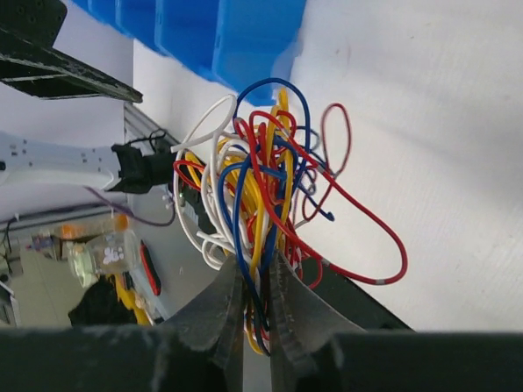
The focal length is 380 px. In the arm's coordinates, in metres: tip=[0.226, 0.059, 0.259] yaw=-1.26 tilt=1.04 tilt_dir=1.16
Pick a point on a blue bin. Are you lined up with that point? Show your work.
Blue bin: at (258, 48)
Spot straight below the gripper: (507, 182)
Error right in the image ≈ -0.238 m
Error up in the image ≈ 0.117 m
Image right, in the arm's axes = (cos(yaw), sin(yaw)) = (cos(-1.26), sin(-1.26)) = (0.306, -0.952)
Image up, in the arm's axes = (-sin(yaw), cos(yaw)) = (0.952, 0.306)
Move = error right × image right + error up × image up = -0.238 × (0.306, -0.952) + 0.117 × (0.952, 0.306) = (0.039, 0.262) m
New position = tip + move = (0.226, 0.059) + (0.039, 0.262) = (0.265, 0.321) m
Length of the move = √(0.039² + 0.262²) = 0.265 m
Lined up (within 0.02 m)? 0.265 ≥ 0.02, so no
